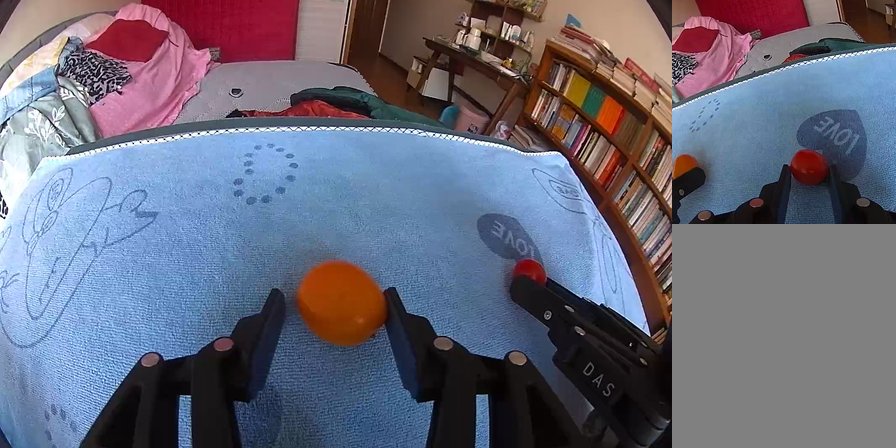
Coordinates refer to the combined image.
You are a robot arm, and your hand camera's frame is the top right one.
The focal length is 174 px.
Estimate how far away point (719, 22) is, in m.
1.480
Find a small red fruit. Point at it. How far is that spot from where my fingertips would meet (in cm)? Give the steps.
Where the fingertips would meet: at (809, 174), depth ≈ 12.9 cm
Small red fruit: at (809, 167), depth ≈ 11.3 cm
Ahead = object depth − fingertip depth = 11.3 − 12.9 = -1.6 cm
Right of the fingertips ≈ 0.0 cm
Down from the fingertips ≈ -1.0 cm
Distance = √(ahead² + right² + down²) = √((-1.6)² + 0.0² + (-1.0)²) = 1.9 cm
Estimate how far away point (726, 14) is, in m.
2.232
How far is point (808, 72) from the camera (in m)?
0.245
